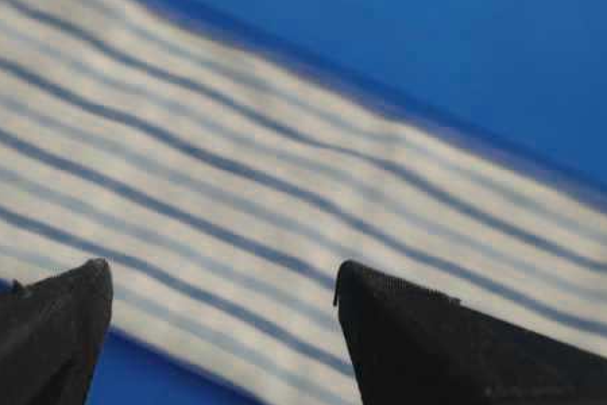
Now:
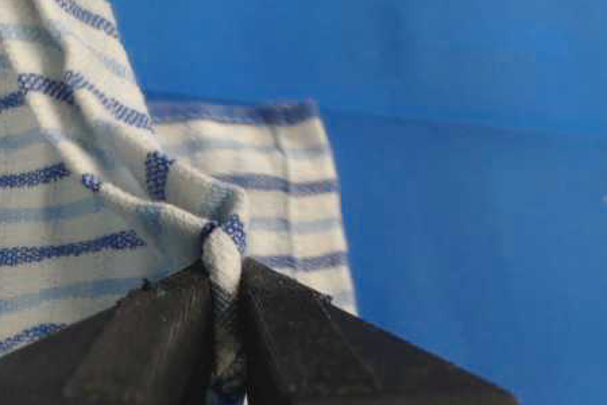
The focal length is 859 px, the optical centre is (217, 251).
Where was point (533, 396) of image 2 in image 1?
out of view
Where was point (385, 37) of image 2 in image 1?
out of view
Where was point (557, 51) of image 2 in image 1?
out of view
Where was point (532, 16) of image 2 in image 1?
out of view
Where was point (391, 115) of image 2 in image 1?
out of view
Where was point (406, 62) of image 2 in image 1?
out of view
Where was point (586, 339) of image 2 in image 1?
out of view
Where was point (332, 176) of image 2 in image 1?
out of view
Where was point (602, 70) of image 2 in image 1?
out of view
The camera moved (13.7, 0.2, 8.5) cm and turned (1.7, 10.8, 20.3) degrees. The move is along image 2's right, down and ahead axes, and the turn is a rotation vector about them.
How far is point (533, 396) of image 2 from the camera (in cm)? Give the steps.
In image 1: out of view, so can't triangulate
Depth: about 25.8 cm
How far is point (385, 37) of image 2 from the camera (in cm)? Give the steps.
In image 1: out of view, so can't triangulate
Depth: about 31.5 cm
